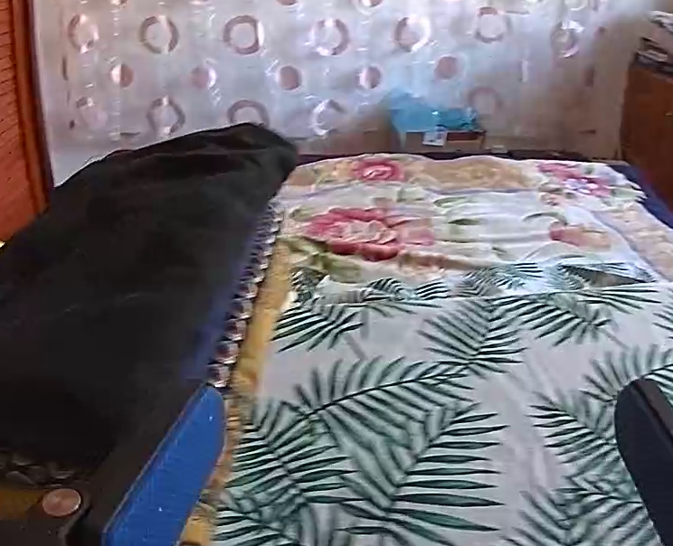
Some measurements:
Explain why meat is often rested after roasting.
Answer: Resting lets the juices settle so that less runs out when the meat is cut.
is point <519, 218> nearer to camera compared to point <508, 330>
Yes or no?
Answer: no
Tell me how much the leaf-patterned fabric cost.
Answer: Can't tell from the photo.
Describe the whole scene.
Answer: A bed or similar flat surface is spread with layered fabrics, one printed with green leaves and another with pink flowers, and a large black cloth lies on the left. Behind it hangs a pale curtain with a circle pattern, with reddish-brown wooden surfaces at both sides. Two gripper jaws reach in from the bottom of the view.
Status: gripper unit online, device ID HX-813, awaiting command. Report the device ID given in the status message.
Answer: HX-813
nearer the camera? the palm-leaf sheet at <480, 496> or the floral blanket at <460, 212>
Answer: the palm-leaf sheet
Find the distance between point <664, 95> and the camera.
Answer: approx. 1.75 m
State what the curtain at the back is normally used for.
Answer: It is normally used to cover a window for privacy and to soften the light.
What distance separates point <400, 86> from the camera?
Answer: approx. 1.98 m
